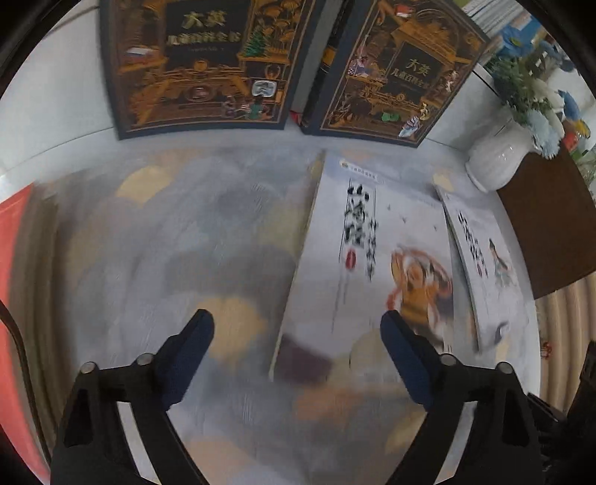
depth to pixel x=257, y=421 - 4.7 inches
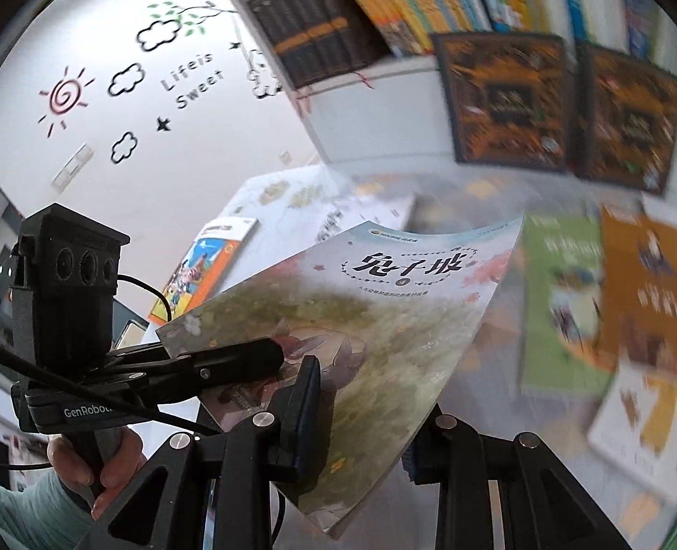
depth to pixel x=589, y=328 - 7.4 inches
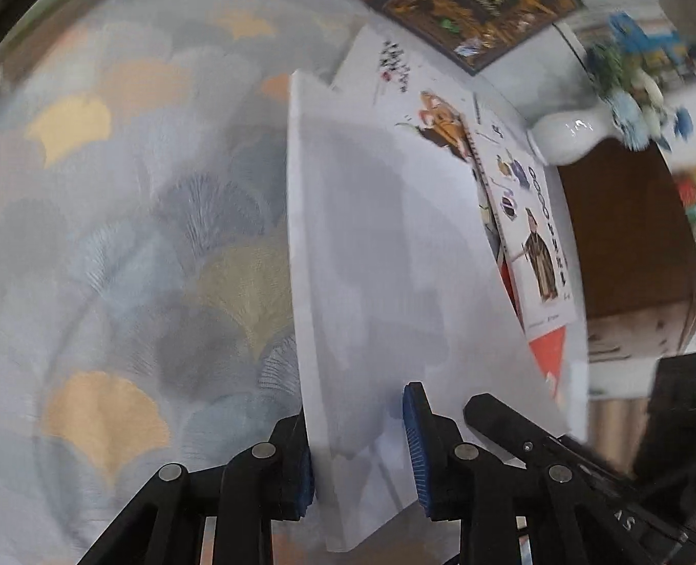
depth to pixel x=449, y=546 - 6.3 inches
